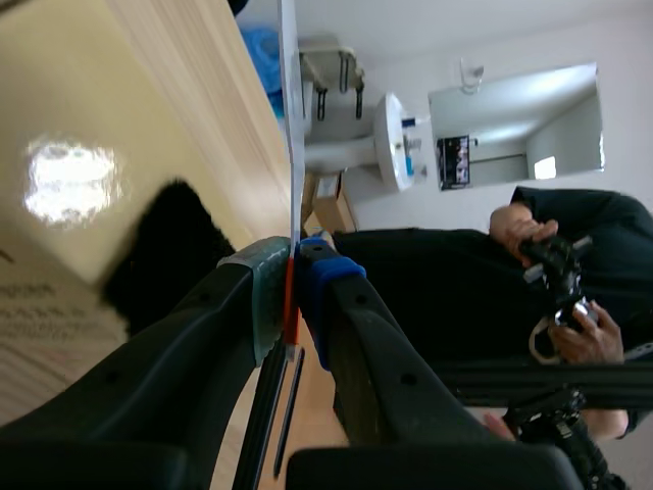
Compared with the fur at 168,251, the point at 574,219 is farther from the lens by 0.72 meters.
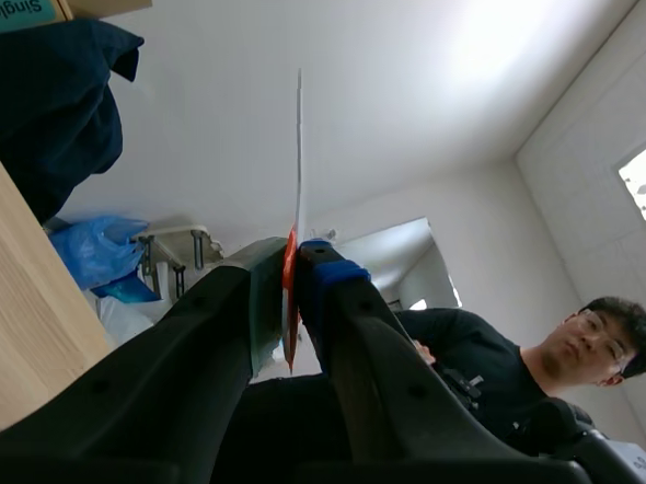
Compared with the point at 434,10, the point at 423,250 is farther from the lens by 1.59 meters.
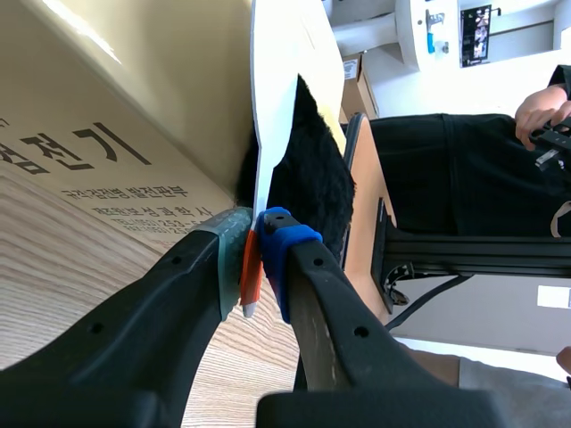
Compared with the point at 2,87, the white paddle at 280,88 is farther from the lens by 0.04 meters.
